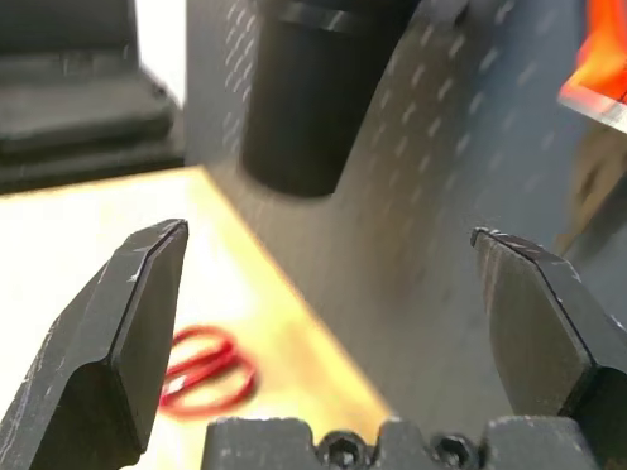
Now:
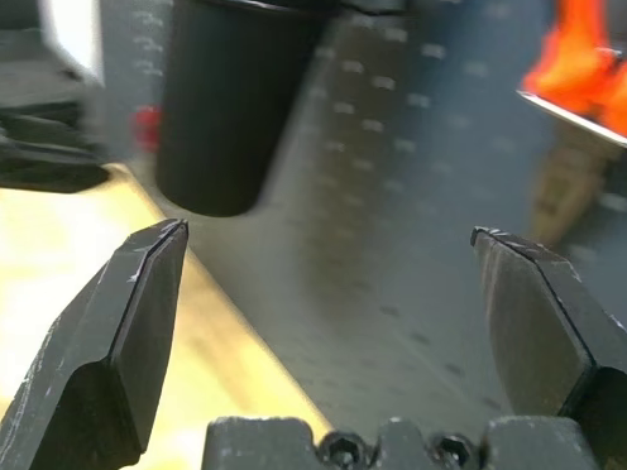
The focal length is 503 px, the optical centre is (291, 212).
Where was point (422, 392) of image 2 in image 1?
[476, 370]
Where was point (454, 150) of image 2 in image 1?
[506, 148]
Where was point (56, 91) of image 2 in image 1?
[146, 107]
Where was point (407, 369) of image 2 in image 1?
[462, 350]
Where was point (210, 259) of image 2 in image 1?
[283, 252]
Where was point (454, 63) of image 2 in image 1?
[507, 72]
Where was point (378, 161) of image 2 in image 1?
[439, 159]
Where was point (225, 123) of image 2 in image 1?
[306, 123]
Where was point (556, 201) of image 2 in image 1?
[593, 190]
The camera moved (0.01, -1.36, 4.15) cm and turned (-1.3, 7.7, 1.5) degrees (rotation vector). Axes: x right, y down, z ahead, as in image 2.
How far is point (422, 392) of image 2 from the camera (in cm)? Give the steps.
Match in image 1: (476, 370)
Lens distortion: small
Without the rotation = (476, 370) rotated by (1.3, -7.7, -1.5) degrees = (405, 348)
Shift in y = 348 - 392 = -44 px
Pixels from centre = 348 - 212 = 136 px
Depth = (focal length * move down - pixels from centre * move ahead) / shift = (503 * (-1.36) - 136 * 4.15) / (-44) = (-684.08 - 564.4) / (-44) = -1248.48 / (-44) = 28.4 cm
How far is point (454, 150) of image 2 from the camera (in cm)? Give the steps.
Match in image 1: (506, 148)
Lens distortion: small
Without the rotation = (506, 148) rotated by (1.3, -7.7, -1.5) degrees = (429, 135)
Shift in x = 429 - 454 = -25 px
Pixels from centre = 429 - 291 = 138 px
Depth = (focal length * move right - pixels from centre * move ahead) / shift = (503 * 0.01 - 138 * 4.15) / (-25) = (5.03 - 572.7) / (-25) = -567.67 / (-25) = 22.7 cm
